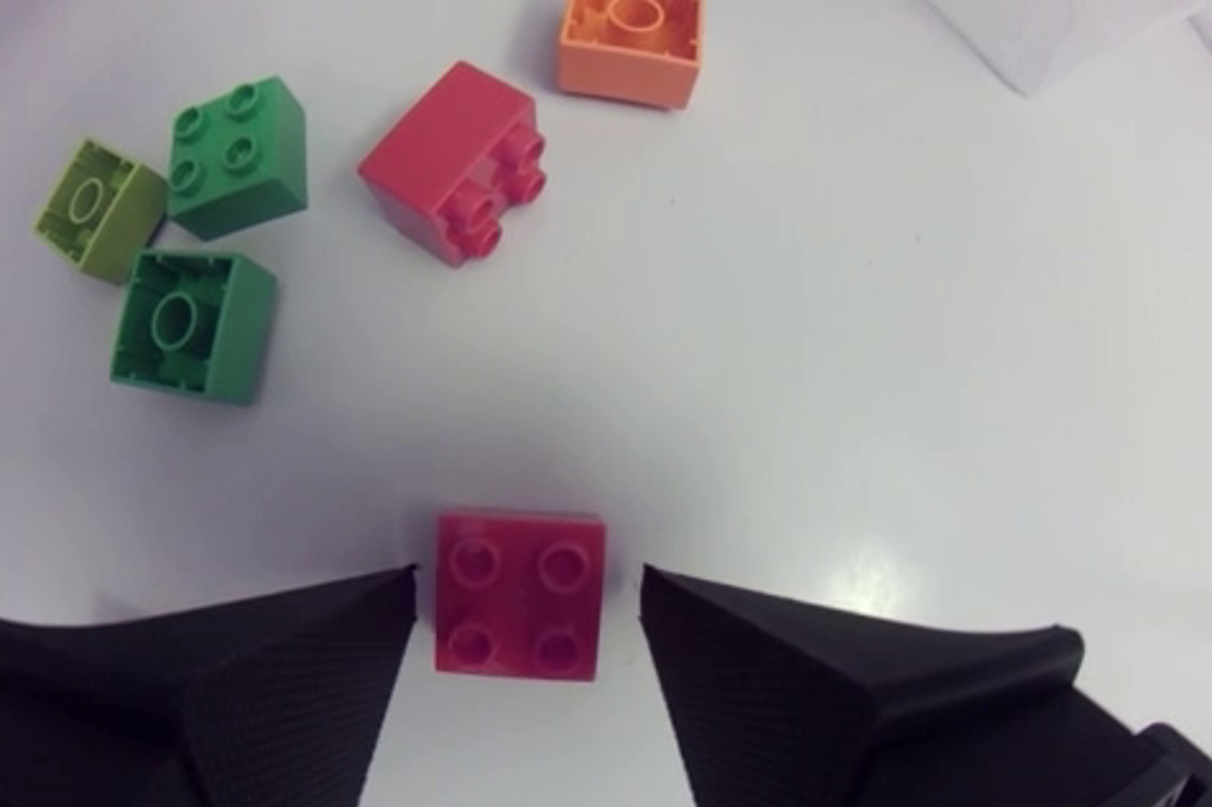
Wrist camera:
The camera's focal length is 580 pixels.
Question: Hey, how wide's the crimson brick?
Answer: About 0.031 metres.

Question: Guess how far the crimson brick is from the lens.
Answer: About 0.106 metres.

